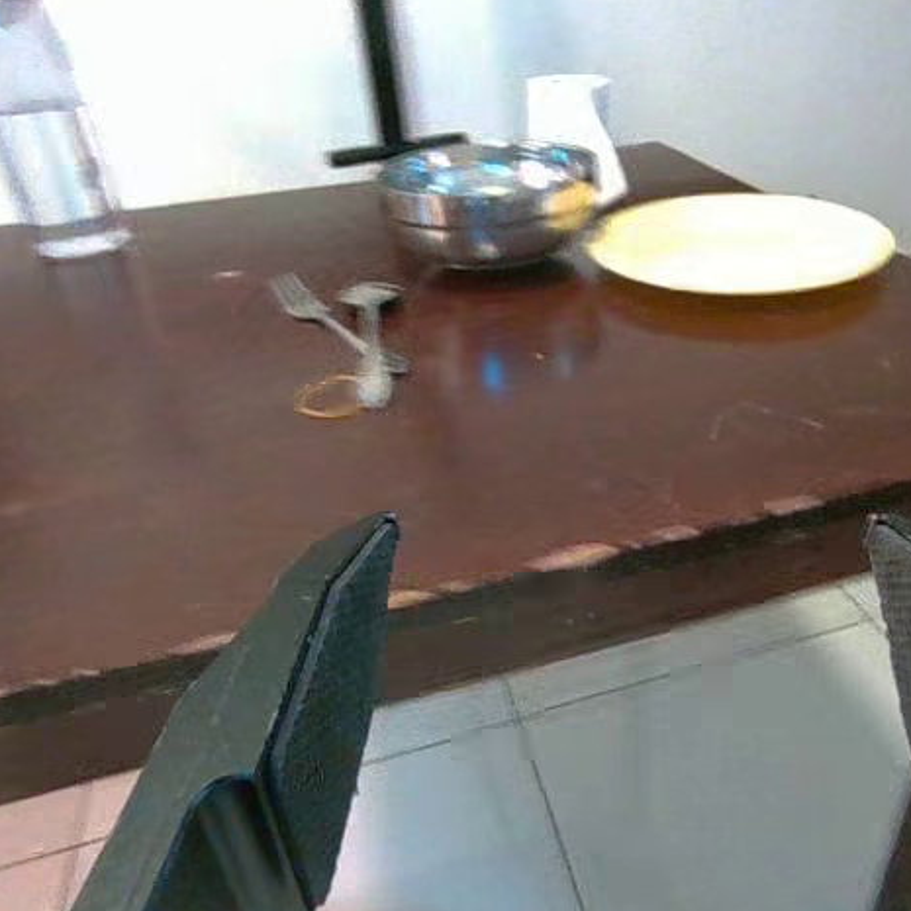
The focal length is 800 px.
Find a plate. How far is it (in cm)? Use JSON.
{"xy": [812, 239], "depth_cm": 58.0}
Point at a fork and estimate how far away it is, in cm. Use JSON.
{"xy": [294, 298], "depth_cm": 53.6}
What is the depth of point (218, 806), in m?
0.065
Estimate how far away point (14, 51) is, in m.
0.583
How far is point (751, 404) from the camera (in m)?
0.385
